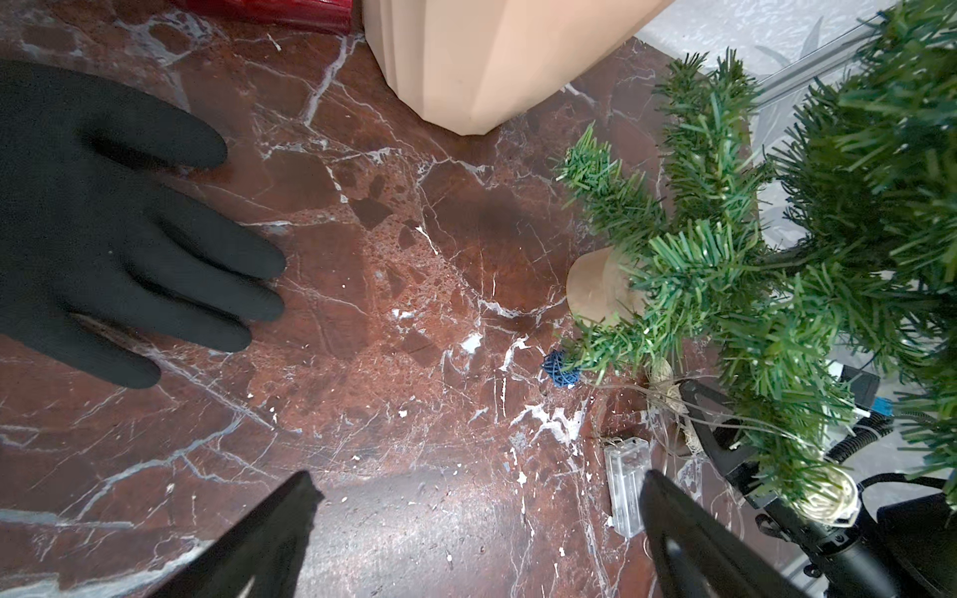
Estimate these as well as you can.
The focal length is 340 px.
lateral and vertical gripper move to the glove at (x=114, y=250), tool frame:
Left by 18 cm and up by 3 cm
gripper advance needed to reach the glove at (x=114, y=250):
10 cm
